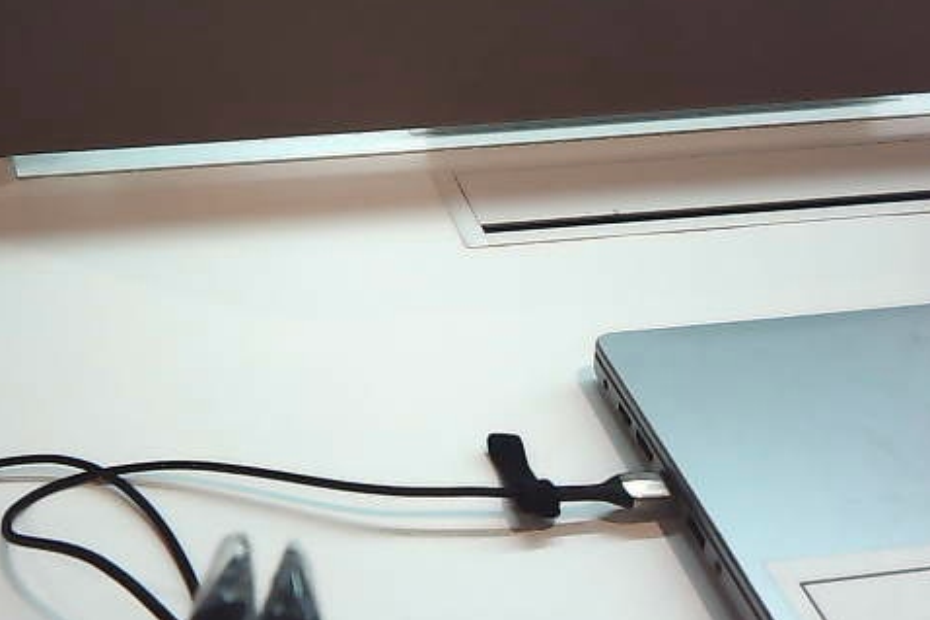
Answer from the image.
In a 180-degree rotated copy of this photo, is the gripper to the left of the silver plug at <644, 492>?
No
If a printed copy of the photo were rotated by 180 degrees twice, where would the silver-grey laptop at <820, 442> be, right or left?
Right
